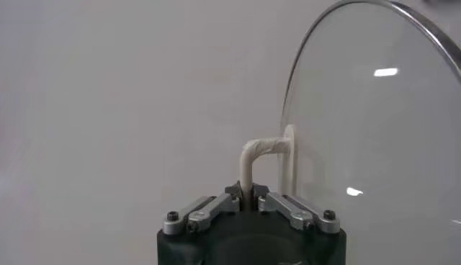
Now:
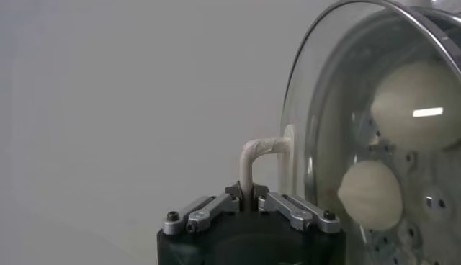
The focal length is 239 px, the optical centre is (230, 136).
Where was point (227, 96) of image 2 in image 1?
out of view
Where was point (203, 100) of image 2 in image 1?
out of view
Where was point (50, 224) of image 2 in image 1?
[162, 63]
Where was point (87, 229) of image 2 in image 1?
[190, 67]
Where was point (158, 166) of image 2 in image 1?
[251, 11]
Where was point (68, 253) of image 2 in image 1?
[175, 86]
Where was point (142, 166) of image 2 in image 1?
[236, 12]
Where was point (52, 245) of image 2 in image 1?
[164, 80]
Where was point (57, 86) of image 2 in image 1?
out of view
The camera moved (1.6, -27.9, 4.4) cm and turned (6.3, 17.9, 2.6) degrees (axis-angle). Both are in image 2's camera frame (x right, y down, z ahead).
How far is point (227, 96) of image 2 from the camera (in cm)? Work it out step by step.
In image 1: out of view, so can't triangulate
Depth by eye: about 52.0 cm
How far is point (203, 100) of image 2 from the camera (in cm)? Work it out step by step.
In image 1: out of view, so can't triangulate
Depth by eye: about 51.8 cm
